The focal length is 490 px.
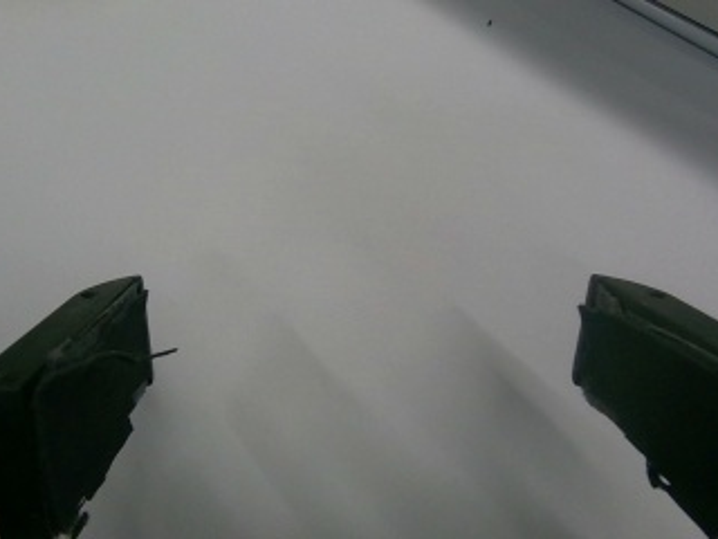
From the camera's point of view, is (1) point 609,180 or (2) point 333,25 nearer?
(1) point 609,180

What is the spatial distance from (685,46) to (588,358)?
0.142 meters

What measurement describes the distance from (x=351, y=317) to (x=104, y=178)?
9.0cm

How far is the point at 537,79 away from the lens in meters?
0.167

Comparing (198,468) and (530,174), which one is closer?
(198,468)

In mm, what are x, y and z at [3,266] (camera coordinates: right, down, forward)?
(-103, -1, 133)

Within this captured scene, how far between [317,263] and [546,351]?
6.3 centimetres

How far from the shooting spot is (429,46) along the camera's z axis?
173mm

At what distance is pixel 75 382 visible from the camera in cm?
6.3

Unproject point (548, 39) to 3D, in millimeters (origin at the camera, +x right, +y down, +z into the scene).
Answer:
(66, -81, 175)

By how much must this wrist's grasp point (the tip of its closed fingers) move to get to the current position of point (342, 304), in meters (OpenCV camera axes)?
(-0.004, 0.003, 0.018)

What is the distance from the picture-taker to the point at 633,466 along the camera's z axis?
0.378 ft

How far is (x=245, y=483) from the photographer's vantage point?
0.111 metres

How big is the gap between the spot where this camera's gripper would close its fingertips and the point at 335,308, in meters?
0.019

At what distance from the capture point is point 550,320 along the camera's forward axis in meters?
0.130

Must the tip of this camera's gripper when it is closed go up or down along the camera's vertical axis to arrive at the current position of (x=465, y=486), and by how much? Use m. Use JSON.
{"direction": "down", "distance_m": 0.043}

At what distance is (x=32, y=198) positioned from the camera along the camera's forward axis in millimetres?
143

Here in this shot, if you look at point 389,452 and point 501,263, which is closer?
point 389,452

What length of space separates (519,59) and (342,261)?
98 millimetres

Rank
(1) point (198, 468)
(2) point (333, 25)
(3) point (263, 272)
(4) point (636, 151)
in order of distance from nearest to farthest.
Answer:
(1) point (198, 468)
(3) point (263, 272)
(4) point (636, 151)
(2) point (333, 25)

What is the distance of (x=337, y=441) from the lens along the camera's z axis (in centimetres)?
11.6

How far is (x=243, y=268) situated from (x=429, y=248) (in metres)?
0.052

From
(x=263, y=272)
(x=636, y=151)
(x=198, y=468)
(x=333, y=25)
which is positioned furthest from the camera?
(x=333, y=25)

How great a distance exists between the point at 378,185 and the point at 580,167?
61mm

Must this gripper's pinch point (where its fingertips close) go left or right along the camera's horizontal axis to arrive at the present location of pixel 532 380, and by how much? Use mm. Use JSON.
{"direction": "right", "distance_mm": 43}

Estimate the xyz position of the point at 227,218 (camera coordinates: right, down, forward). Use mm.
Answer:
(-39, -15, 141)

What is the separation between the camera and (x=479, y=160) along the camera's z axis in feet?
0.499
